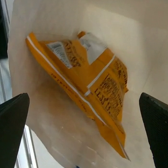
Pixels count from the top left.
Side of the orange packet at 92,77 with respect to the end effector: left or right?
Right.
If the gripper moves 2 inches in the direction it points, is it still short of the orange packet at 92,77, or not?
Yes.
